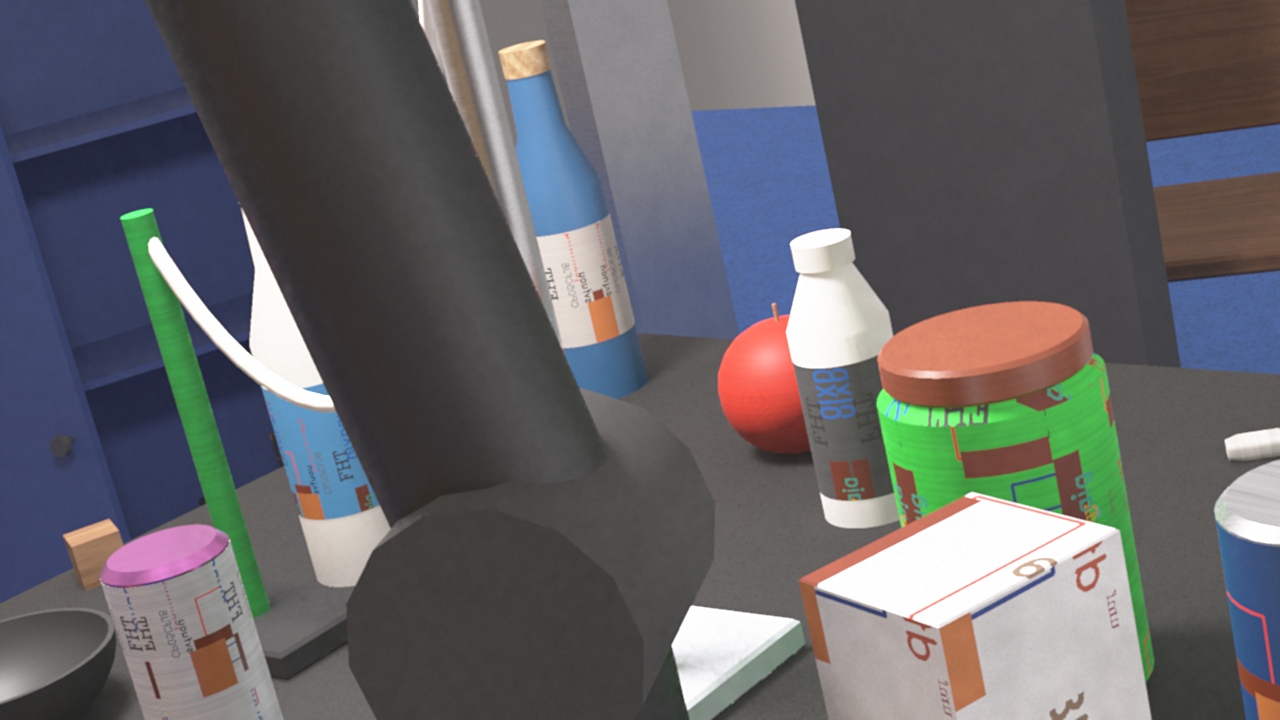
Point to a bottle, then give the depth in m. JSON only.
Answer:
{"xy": [572, 232], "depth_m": 1.316}

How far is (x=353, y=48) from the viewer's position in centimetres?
60.0

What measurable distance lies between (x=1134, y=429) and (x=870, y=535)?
0.16 m

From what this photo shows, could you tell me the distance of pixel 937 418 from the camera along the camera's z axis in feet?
2.57

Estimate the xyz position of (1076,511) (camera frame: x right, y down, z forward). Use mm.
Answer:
(165, 57, 787)

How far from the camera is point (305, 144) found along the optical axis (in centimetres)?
60.1

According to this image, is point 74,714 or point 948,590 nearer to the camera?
point 948,590

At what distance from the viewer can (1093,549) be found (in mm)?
646

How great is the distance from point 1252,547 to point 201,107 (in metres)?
0.37

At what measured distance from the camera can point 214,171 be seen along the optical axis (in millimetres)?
3028

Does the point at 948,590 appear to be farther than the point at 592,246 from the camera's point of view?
No

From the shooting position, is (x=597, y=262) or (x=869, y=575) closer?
(x=869, y=575)

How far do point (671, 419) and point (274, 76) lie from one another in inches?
27.92

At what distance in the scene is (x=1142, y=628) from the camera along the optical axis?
0.82 m

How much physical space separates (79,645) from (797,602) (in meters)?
0.38

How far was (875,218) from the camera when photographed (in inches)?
107.26

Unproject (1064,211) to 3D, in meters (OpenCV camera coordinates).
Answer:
(0.511, -0.179, 2.510)

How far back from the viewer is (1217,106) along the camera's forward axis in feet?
10.30
